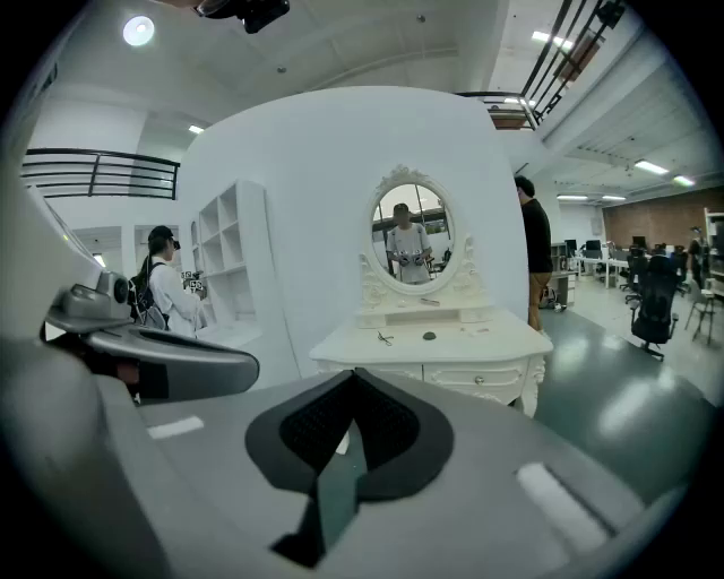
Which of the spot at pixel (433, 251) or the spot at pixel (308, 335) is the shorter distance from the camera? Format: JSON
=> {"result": "spot at pixel (433, 251)"}
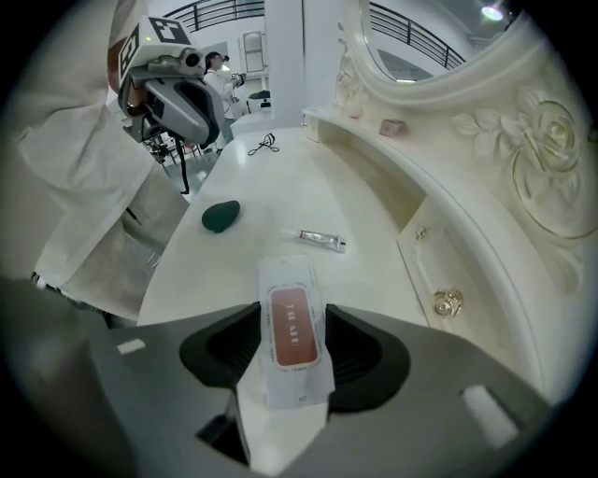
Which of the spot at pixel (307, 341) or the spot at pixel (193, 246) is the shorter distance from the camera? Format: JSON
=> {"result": "spot at pixel (307, 341)"}
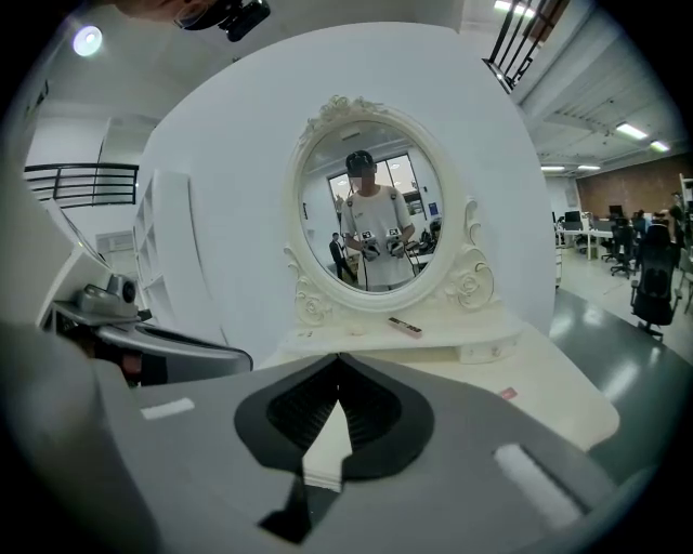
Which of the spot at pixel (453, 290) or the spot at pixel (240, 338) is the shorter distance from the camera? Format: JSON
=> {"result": "spot at pixel (453, 290)"}
